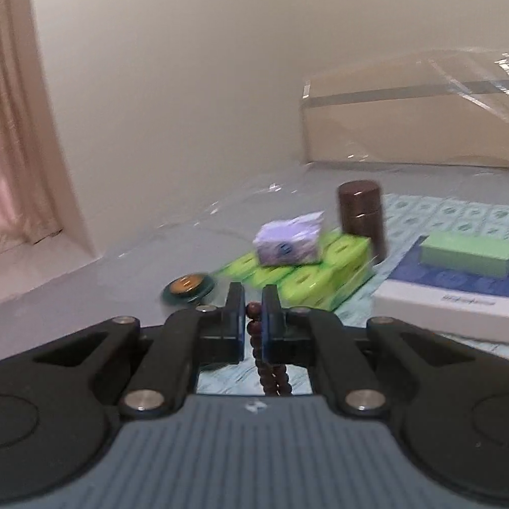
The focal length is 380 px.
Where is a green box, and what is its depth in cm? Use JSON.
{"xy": [480, 255], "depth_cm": 59.1}
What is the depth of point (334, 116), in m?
1.794
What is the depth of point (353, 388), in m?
0.063
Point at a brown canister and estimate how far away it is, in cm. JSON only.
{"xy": [359, 205], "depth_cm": 83.1}
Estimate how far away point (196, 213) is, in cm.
152.9
